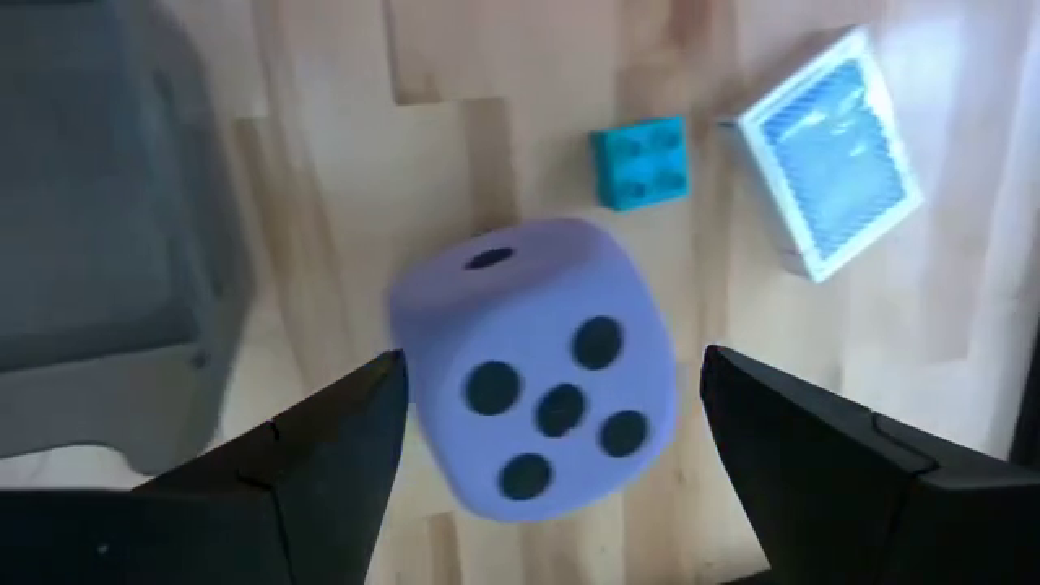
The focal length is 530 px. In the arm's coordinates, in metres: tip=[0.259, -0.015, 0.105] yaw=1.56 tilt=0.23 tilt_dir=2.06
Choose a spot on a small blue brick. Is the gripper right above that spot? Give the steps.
Small blue brick: pixel (641, 148)
Spot straight below the gripper: (527, 318)
Offset right in the picture: about 0.057 m
Offset up in the picture: about 0.047 m
Picture right, in the arm's axes = (cos(yaw), sin(yaw)) = (cos(1.56), sin(1.56)) = (0.011, 1.000)
Picture up, in the arm's axes = (-sin(yaw), cos(yaw)) = (-1.000, 0.011)
Move = offset right * picture right + offset up * picture up = 0.057 * (0.011, 1.000) + 0.047 * (-1.000, 0.011) = (-0.046, 0.058) m
Target = tip + move = (0.259, -0.015) + (-0.046, 0.058) = (0.213, 0.043) m
Distance to move = sqrt((-0.046)^2 + 0.058^2) = 0.074 m
Lined up (within 0.02 m)? 0.074 >= 0.02, so no
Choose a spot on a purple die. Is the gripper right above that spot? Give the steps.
Purple die: pixel (532, 335)
Spot straight below the gripper: (527, 318)
Offset right in the picture: about 0.001 m
Offset up in the picture: about -0.005 m
Picture right, in the arm's axes = (cos(yaw), sin(yaw)) = (cos(1.56), sin(1.56)) = (0.011, 1.000)
Picture up, in the arm's axes = (-sin(yaw), cos(yaw)) = (-1.000, 0.011)
Move = offset right * picture right + offset up * picture up = 0.001 * (0.011, 1.000) + (-0.005) * (-1.000, 0.011) = (0.005, 0.001) m
Target = tip + move = (0.259, -0.015) + (0.005, 0.001) = (0.264, -0.014) m
Distance to move = sqrt(0.005^2 + 0.001^2) = 0.005 m
Lined up (within 0.02 m)? 0.005 < 0.02, so yes
